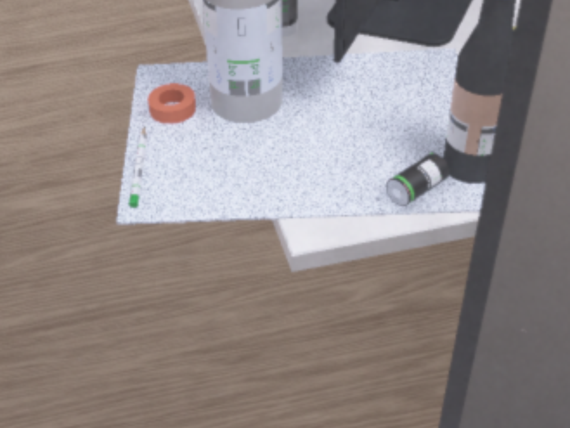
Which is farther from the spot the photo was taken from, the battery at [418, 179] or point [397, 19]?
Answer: point [397, 19]
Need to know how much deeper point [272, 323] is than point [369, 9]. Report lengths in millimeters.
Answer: 797
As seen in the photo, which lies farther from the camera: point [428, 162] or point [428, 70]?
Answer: point [428, 70]
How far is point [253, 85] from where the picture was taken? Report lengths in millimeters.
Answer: 1036
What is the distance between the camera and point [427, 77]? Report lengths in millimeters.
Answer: 1132
